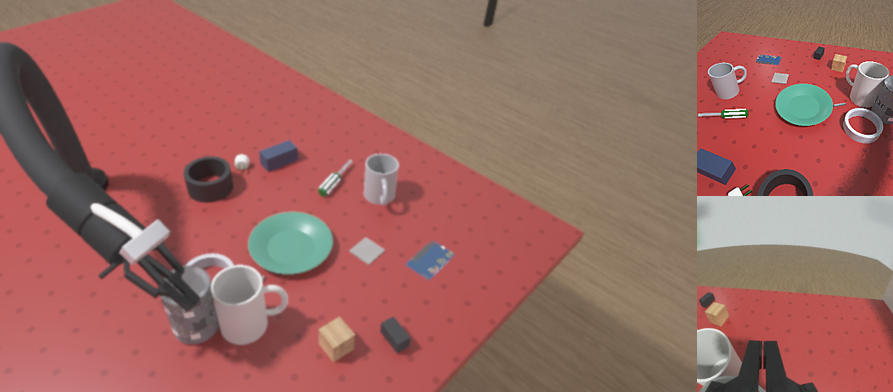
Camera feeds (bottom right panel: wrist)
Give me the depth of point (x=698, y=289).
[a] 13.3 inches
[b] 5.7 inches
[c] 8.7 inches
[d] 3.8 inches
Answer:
a
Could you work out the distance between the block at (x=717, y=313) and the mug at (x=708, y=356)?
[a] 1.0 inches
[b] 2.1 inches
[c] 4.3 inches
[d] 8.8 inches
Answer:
c
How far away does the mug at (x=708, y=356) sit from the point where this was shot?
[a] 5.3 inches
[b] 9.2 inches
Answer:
a
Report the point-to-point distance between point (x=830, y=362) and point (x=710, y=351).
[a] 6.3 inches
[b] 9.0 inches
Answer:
b
